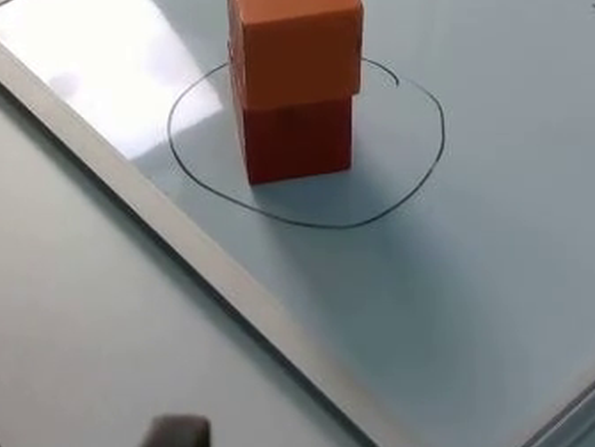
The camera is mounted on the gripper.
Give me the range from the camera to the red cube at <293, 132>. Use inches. Approx. 19.3 in.
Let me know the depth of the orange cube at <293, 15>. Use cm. Approx. 43.8 cm.
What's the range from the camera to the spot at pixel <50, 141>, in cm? Approx. 54.4 cm.
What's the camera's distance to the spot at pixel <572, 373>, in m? Approx. 0.453 m.
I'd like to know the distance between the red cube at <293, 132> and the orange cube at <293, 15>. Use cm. Approx. 6.9 cm.
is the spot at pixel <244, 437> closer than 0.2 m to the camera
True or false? False.
